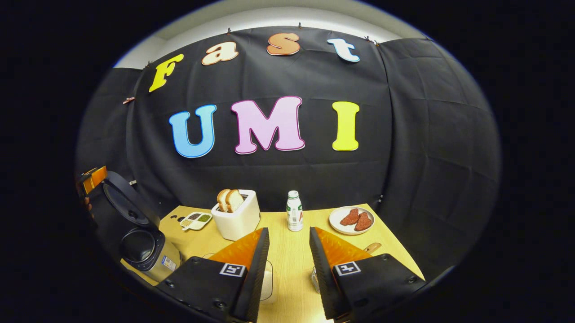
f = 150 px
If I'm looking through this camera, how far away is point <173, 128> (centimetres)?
61.3 cm
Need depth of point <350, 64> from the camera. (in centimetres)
64.3 cm
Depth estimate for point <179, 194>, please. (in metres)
0.701 m
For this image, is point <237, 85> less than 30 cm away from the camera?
No
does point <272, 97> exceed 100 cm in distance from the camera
No
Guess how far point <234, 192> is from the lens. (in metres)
0.505 m
